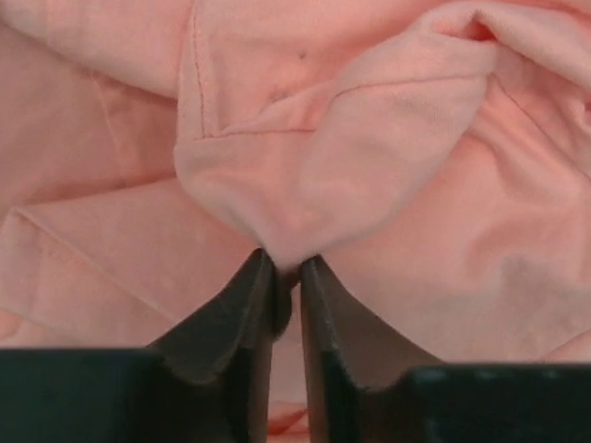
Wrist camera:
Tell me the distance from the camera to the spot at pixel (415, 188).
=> 14 cm
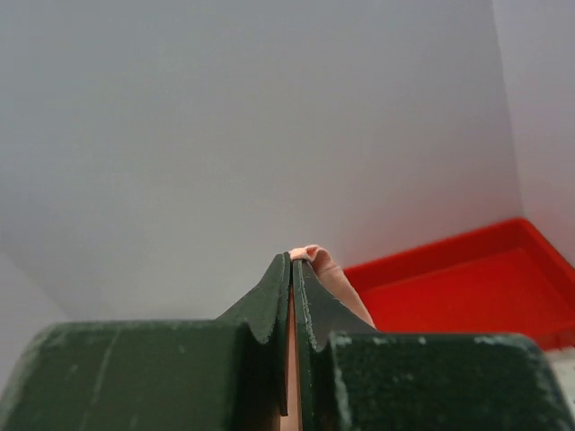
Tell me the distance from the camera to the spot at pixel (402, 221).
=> 79 cm
